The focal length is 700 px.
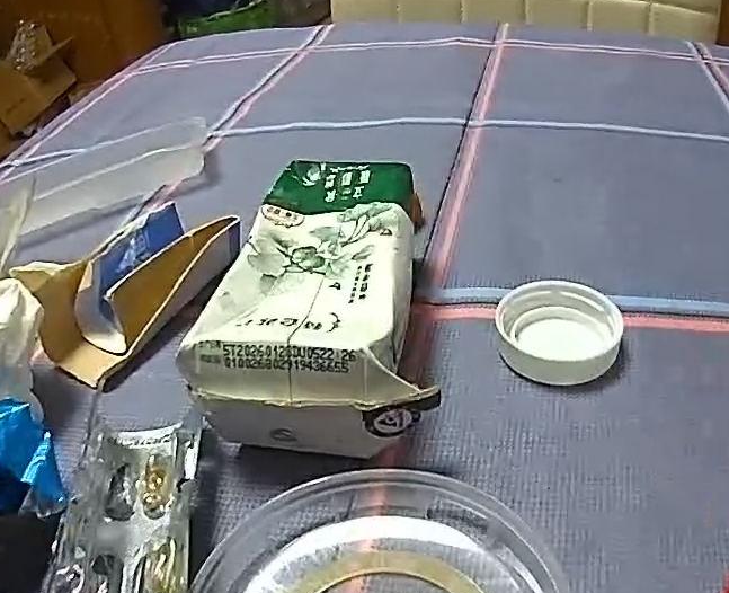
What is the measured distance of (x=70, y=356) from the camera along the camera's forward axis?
239mm

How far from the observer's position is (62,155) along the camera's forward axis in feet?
1.404

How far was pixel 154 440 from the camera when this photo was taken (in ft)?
0.629

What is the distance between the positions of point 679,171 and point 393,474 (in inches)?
8.80

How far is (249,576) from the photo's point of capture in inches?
6.30

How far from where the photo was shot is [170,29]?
2.551 m

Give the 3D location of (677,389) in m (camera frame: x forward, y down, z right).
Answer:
(0.194, 0.026, 0.095)

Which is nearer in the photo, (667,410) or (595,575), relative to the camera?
(595,575)

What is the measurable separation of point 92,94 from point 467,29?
30.8 centimetres

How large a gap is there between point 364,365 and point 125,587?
0.082m

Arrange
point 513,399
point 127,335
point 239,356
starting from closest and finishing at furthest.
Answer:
1. point 239,356
2. point 513,399
3. point 127,335

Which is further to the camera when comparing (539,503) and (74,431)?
(74,431)

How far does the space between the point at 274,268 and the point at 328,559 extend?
0.281 feet

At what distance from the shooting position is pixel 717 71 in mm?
439

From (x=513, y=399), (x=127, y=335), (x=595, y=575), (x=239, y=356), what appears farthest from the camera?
(x=127, y=335)

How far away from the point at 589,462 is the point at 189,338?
0.362 ft

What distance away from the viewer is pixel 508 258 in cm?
25.8

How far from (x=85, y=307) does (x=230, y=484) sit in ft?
0.331

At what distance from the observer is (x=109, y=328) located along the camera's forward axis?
24.6 centimetres

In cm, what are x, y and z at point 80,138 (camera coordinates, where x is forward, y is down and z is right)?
(44.9, -11.8, -19.7)

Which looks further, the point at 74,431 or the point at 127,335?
the point at 127,335

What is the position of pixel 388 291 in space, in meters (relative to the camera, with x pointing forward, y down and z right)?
(0.188, -0.001, 0.006)

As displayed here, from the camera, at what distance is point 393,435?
17.8 cm
